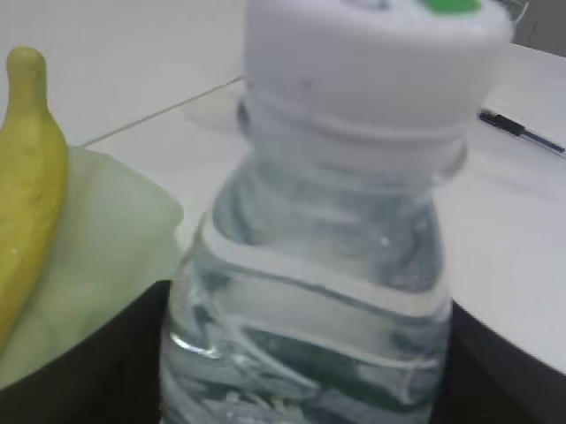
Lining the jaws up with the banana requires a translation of 12 centimeters to the left and 2 centimeters up.
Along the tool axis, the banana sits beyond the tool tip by 10 centimeters.
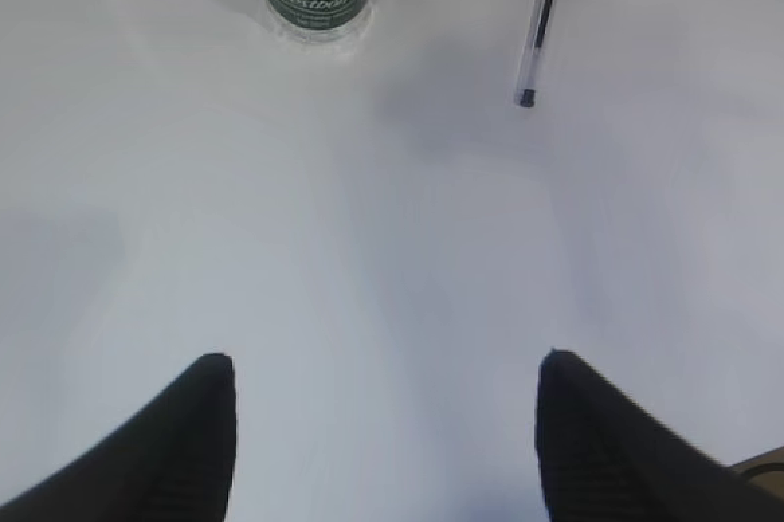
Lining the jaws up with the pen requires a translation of 9 centimeters to the right and 2 centimeters up.
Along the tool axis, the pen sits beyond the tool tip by 30 centimeters.
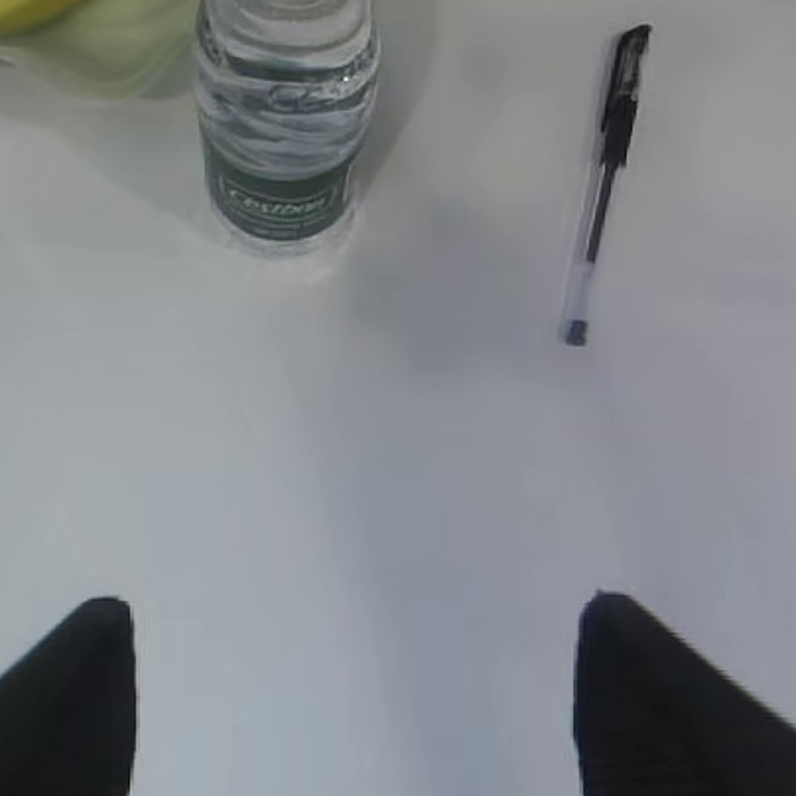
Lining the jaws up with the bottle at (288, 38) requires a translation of 2 centimeters to the left and 7 centimeters up.
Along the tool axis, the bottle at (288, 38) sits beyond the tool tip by 19 centimeters.
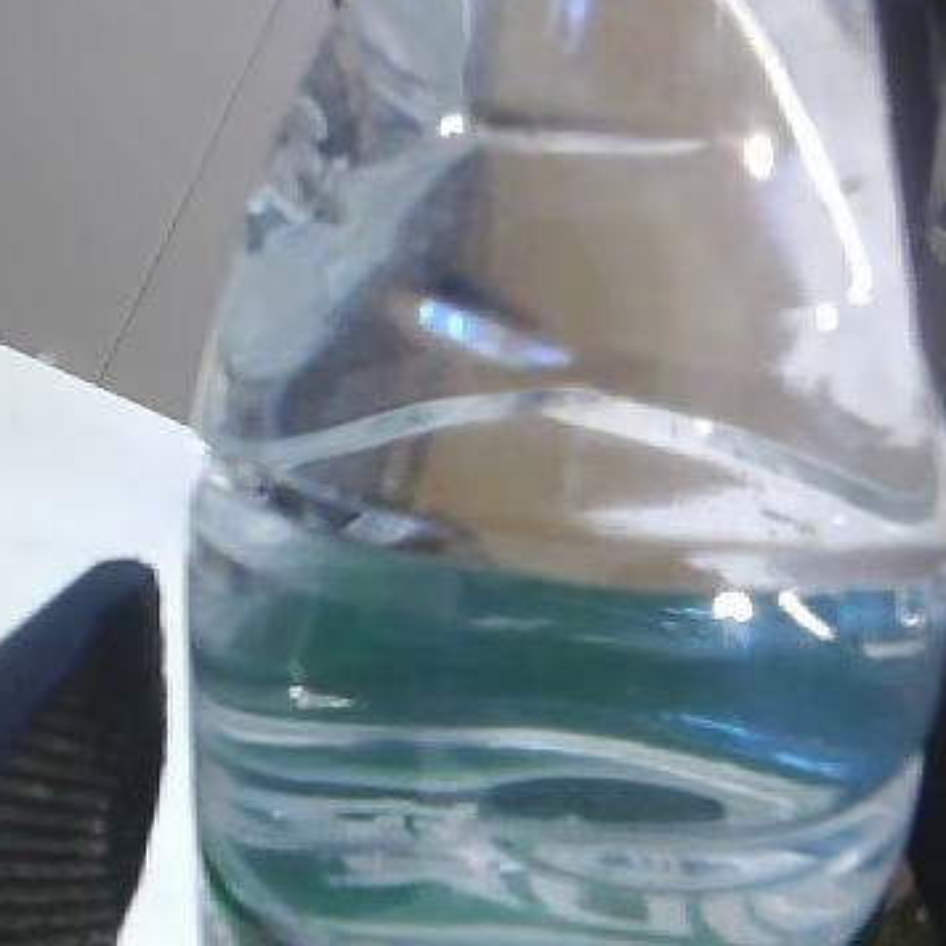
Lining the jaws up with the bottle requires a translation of 0 centimeters to the right and 3 centimeters up.
